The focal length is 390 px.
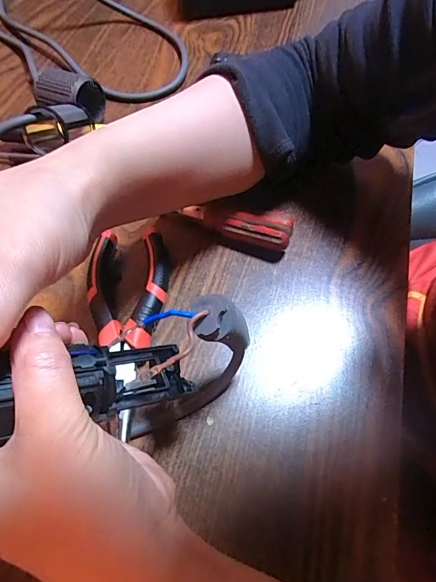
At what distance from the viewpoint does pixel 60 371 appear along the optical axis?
14.2 cm

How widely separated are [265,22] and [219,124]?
295 millimetres

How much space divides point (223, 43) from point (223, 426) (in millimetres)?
391

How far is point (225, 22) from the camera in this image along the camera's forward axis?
44.3cm

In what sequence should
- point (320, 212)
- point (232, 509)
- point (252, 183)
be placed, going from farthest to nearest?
point (320, 212), point (252, 183), point (232, 509)

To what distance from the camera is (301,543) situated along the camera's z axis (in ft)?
0.650

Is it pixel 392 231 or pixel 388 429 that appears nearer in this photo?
pixel 388 429

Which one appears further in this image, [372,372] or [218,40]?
[218,40]

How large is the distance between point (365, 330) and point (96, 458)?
0.191 metres

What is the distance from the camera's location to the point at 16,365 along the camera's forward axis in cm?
14.0

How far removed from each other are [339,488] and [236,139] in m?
0.210

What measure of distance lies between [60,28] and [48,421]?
45.5 centimetres

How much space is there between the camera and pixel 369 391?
0.779 ft

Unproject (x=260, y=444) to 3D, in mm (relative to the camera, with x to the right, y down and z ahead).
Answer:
(25, 91, 225)

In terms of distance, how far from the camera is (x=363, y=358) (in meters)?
0.249

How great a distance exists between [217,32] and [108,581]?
1.592 feet

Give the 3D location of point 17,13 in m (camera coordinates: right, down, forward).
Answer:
(-0.211, -0.292, 0.449)

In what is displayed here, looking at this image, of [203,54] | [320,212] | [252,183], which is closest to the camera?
[252,183]

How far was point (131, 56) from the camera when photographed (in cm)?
41.7

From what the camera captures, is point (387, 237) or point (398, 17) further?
point (387, 237)

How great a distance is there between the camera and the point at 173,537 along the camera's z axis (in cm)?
14.3

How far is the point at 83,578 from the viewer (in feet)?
0.406

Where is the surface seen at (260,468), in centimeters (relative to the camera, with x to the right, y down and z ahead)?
(2.5, 10.2, 21.8)
